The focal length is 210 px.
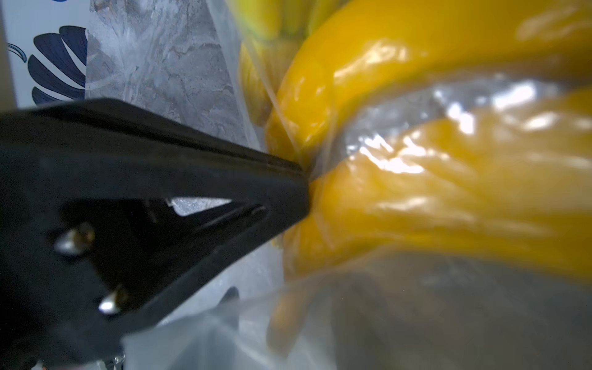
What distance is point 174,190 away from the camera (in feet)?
0.216

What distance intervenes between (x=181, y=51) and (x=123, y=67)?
0.528 feet

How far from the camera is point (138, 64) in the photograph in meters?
0.250

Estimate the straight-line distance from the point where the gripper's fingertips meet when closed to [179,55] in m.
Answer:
0.211

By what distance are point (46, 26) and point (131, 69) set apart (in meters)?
0.329

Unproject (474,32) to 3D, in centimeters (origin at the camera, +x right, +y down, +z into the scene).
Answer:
(4.0, -2.9, 4.4)

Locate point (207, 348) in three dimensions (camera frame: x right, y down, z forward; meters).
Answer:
(-0.024, 0.046, 0.062)

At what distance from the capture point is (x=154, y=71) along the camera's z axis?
0.224 m

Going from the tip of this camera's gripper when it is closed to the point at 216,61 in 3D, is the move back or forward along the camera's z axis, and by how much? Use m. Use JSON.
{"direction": "forward", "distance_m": 0.065}

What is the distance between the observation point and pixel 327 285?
3.48 inches

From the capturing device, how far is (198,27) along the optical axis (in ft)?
0.568

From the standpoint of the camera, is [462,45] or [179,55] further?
[179,55]

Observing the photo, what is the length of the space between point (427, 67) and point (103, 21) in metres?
0.489

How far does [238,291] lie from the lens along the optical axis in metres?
0.137

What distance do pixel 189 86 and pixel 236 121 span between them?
0.073 m

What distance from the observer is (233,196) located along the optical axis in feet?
0.240

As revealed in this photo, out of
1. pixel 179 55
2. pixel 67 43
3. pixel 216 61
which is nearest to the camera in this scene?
pixel 216 61

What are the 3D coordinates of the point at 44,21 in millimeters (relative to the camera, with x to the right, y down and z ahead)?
(-462, -285, 393)

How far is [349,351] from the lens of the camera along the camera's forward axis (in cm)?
7.3

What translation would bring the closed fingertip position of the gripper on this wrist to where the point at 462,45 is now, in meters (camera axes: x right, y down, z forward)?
(0.038, -0.078, -0.050)

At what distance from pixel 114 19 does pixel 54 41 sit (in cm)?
23.6

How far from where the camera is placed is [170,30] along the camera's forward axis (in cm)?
20.2

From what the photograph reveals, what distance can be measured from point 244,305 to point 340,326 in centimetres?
4.8

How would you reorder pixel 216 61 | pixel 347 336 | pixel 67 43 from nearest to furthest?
pixel 347 336 → pixel 216 61 → pixel 67 43

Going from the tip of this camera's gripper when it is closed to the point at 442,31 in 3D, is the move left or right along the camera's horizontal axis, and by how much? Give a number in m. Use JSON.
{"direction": "right", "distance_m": 0.034}

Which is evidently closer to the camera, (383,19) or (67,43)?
(383,19)

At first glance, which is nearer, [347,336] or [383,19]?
[383,19]
